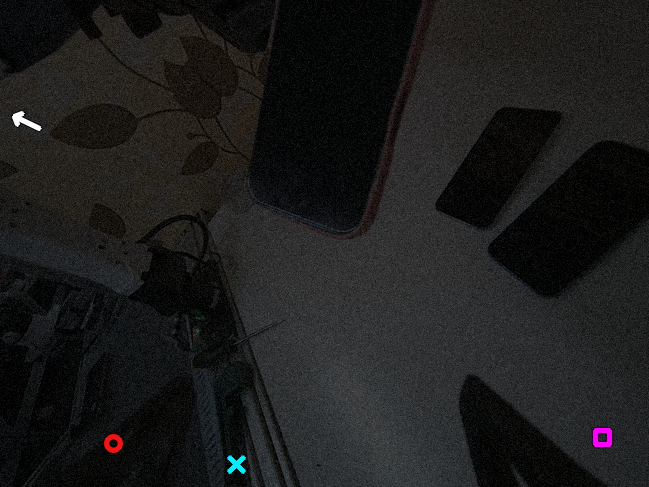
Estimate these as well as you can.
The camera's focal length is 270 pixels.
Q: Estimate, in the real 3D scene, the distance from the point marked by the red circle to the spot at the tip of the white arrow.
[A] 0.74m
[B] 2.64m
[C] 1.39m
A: [A]
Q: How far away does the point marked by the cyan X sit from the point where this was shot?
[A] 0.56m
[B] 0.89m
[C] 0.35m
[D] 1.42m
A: [C]
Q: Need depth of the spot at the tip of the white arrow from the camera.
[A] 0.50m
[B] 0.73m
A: [A]
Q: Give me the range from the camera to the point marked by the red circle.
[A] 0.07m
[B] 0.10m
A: [A]
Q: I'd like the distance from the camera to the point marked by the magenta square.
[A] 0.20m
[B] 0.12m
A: [A]
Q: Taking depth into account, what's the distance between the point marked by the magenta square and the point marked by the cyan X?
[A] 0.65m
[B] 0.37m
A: [B]
